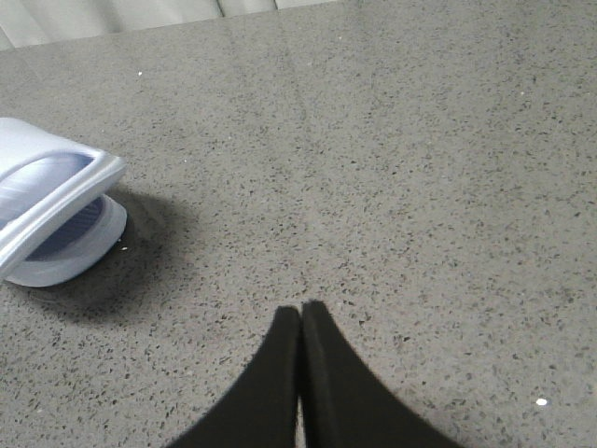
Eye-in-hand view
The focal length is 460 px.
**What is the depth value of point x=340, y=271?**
Maybe 9.8 inches.

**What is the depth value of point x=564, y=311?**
Maybe 8.0 inches.

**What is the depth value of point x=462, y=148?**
Maybe 11.6 inches.

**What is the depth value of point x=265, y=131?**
Maybe 14.5 inches.

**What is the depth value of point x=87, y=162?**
Maybe 10.3 inches.

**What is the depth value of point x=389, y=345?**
Maybe 8.4 inches.

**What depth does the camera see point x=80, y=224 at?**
It's 11.6 inches away.

